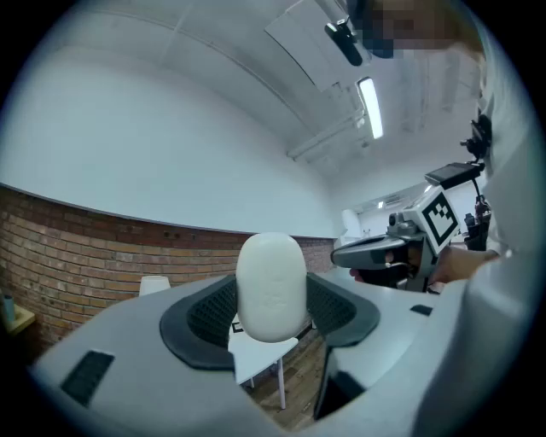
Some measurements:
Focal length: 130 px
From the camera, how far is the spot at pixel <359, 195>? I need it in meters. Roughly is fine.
2.84 m
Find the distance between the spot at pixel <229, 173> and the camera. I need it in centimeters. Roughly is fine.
106 cm
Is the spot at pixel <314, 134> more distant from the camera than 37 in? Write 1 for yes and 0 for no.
1
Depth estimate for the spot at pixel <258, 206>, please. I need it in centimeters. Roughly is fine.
122 cm
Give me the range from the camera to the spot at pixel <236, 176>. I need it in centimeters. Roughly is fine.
112 cm
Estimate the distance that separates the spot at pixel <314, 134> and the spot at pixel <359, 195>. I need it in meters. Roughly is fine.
1.91 m
